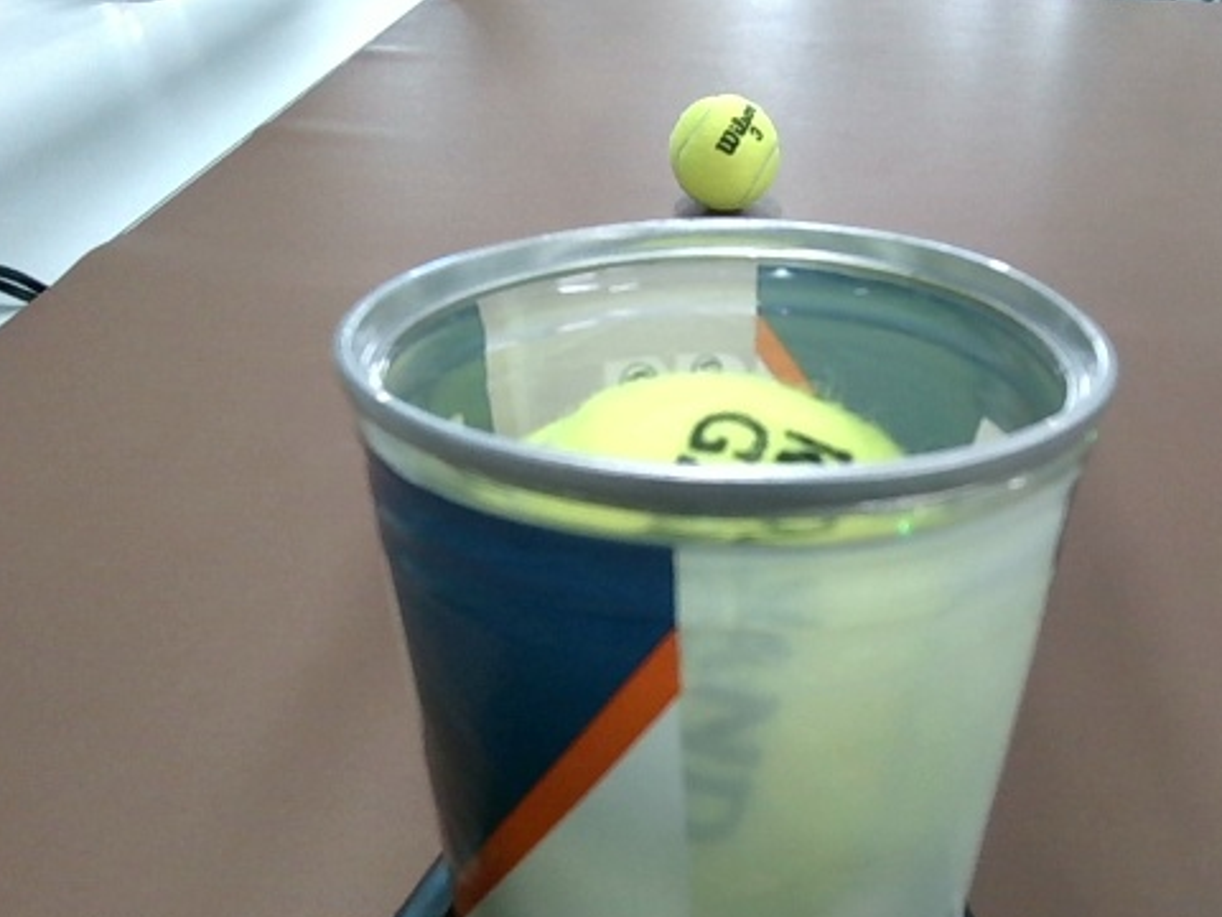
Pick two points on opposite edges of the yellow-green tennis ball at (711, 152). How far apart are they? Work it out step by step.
Actual span ≈ 6.6 cm
Endpoints: (670, 152), (780, 152)
Apparent span = 780 - 670 = 110 px
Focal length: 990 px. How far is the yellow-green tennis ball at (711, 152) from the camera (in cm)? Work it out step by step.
Depth = focal length * actual span / apparent span = 990 * 6.6 / 110 = 59.4 cm
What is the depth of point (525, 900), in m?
0.103
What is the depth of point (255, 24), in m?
0.960
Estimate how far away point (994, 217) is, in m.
0.634
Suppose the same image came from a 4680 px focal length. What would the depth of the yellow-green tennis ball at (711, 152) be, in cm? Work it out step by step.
Depth = focal length * actual span / apparent span = 4680 * 6.6 / 110 = 280.8 cm
